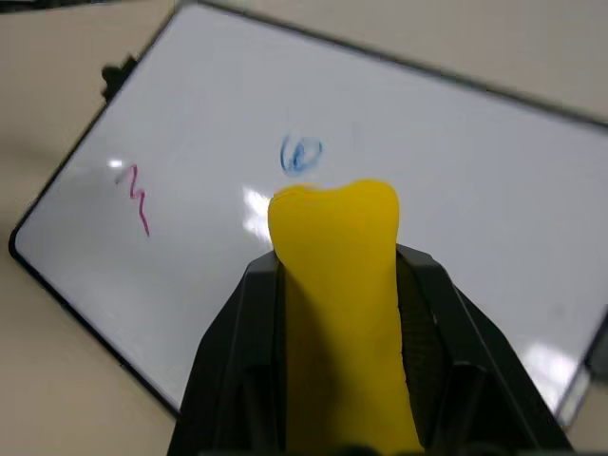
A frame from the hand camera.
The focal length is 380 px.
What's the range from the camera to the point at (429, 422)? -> 7 centimeters.
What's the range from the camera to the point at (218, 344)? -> 7 centimeters.
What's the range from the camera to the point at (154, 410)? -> 17 centimeters.
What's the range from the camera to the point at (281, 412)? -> 6 centimeters.
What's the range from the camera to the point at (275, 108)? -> 20 centimeters.
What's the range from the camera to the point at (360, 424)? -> 8 centimeters.
